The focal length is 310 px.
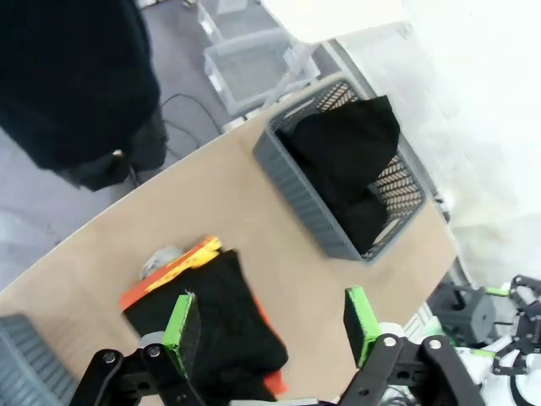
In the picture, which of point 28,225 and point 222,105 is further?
point 222,105

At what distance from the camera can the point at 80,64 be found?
35.4cm

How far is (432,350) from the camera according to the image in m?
0.087

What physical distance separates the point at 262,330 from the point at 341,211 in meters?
0.235

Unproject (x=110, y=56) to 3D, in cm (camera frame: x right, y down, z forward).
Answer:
(-24.6, -22.8, 38.8)

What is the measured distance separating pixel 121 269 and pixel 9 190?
1.193 metres

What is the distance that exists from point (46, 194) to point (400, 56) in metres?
2.020

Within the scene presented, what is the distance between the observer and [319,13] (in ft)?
2.428

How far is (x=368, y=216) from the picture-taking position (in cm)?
53.7

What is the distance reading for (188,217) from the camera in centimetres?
53.7

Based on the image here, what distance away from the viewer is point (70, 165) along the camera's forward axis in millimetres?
548

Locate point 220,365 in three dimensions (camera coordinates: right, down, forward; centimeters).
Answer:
(-7.7, 25.2, 42.8)

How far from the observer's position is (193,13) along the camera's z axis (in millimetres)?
1597

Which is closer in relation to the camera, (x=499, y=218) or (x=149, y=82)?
(x=149, y=82)

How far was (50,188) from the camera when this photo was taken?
1.179 metres

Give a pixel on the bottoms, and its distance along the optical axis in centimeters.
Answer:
(215, 317), 42.9 centimeters

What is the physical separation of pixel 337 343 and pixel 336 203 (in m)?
0.314

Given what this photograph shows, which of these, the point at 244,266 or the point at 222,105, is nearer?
the point at 244,266
